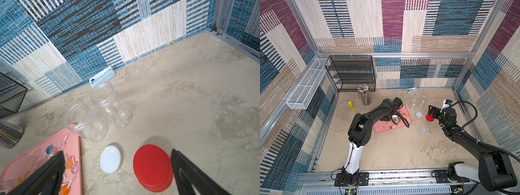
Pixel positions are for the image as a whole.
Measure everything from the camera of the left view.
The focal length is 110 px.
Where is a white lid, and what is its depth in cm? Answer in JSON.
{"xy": [110, 159], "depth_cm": 25.1}
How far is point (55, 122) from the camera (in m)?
0.428
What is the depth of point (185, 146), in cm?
21.7
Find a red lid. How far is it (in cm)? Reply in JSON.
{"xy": [152, 167], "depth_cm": 19.5}
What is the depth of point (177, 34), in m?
0.421
